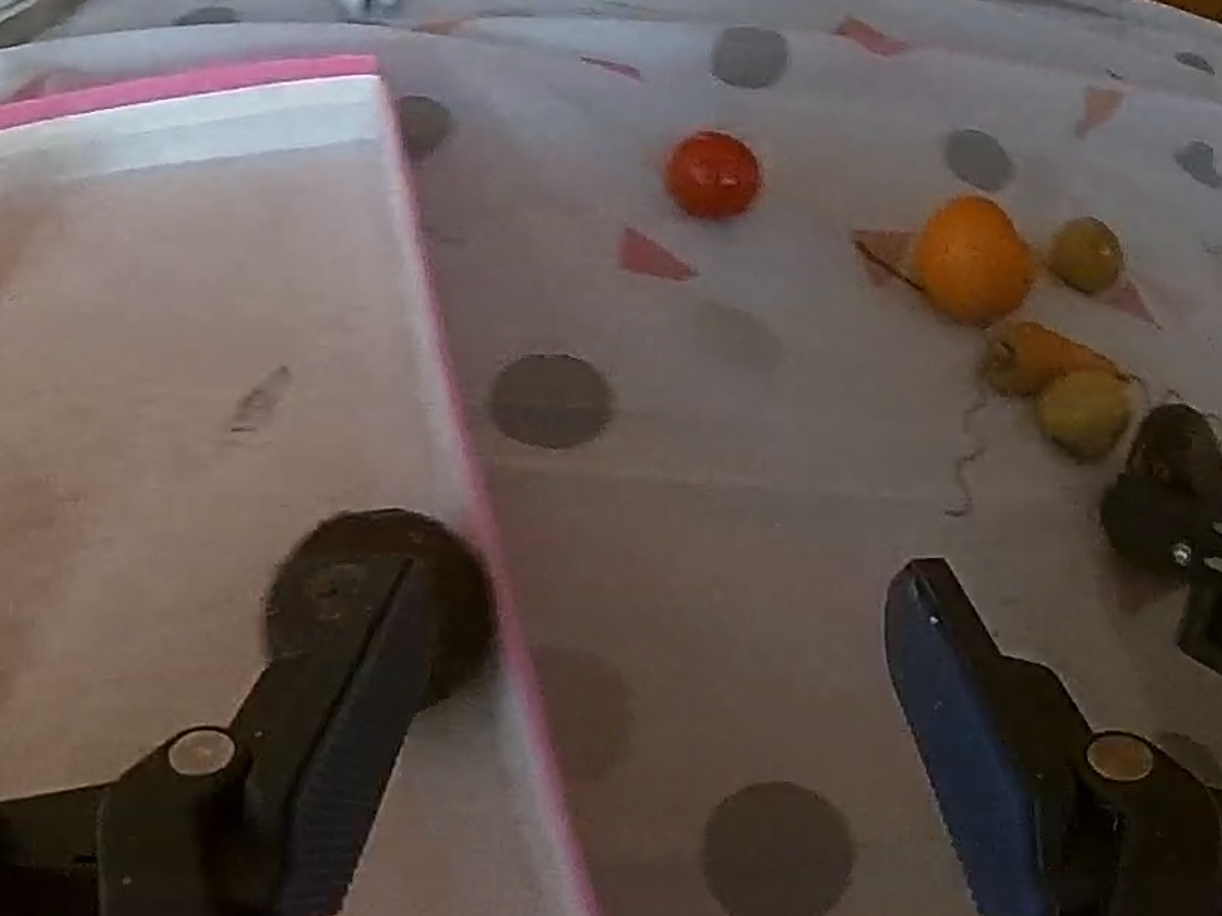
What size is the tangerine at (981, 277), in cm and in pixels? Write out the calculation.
Real size ≈ 3.8 cm
Opposite edges: (935, 212), (1008, 314)
Apparent size = √((1008 - 935)² + (314 - 212)²) = 125 px
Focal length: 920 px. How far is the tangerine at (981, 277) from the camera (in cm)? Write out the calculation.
Distance from the camera = focal length × real size / apparent size = 920 × 3.8 / 125 = 28.0 cm
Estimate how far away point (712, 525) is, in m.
0.206
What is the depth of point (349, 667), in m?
0.089
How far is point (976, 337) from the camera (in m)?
0.274
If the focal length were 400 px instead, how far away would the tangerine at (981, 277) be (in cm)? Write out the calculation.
Distance from the camera = focal length × real size / apparent size = 400 × 3.8 / 125 = 12.2 cm
